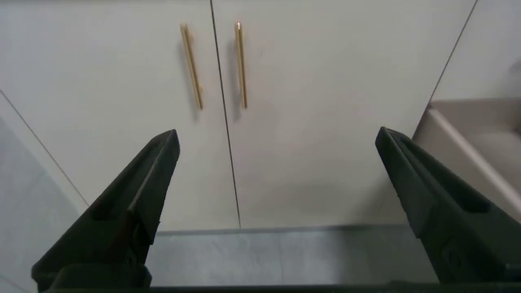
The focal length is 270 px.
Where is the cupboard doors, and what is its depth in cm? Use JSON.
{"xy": [220, 122], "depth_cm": 50.0}
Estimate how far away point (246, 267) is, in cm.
77.7
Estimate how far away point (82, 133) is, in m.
0.51
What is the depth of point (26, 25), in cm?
37.2
